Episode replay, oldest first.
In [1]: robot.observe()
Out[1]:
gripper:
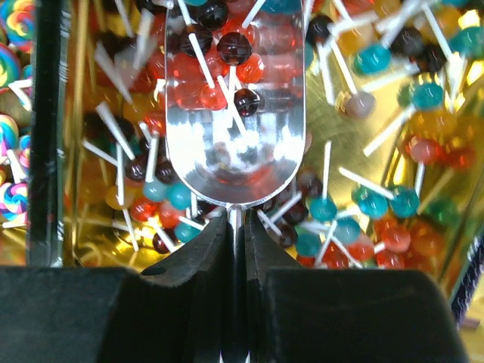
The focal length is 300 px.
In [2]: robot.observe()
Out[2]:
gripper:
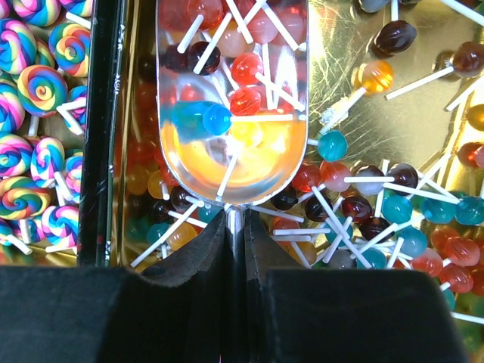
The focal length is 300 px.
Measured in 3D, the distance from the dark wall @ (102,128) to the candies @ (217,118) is 4.6cm.
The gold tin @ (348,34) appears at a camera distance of 14.2cm.
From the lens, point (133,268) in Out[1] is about 16.1cm away.
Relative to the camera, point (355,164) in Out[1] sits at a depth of 15.5cm.
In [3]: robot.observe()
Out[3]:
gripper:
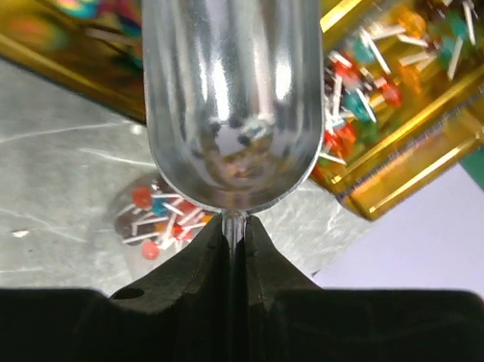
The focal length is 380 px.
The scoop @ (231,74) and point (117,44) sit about 6.8cm from each other.
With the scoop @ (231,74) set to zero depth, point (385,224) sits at 63.9cm.
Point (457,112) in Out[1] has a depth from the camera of 14.2cm.
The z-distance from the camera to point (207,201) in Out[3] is 12.7cm.
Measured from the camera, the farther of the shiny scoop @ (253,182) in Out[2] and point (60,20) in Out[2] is point (60,20) in Out[2].
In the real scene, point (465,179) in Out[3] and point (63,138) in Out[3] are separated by 62.8cm, point to point.
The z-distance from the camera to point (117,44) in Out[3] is 16.1cm.
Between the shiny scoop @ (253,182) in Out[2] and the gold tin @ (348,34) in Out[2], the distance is 8.8cm.
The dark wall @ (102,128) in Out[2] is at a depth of 11.8cm.
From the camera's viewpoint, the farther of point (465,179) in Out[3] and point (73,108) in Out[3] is point (465,179) in Out[3].
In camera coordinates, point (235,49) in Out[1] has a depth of 12.3cm.
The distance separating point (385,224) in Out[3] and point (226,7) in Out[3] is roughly 72.2cm.
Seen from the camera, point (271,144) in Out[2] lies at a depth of 12.1cm.
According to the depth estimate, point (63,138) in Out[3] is 19.8cm from the camera.
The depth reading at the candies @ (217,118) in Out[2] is 12.1cm.
